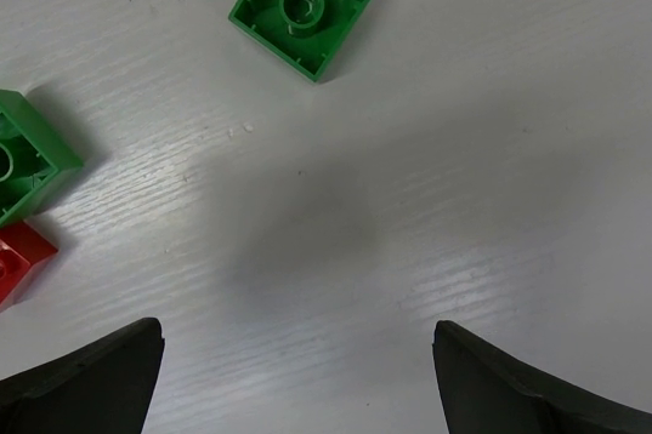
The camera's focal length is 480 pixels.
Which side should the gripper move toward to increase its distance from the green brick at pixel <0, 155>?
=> right
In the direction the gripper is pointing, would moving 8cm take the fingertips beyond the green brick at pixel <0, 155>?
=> yes
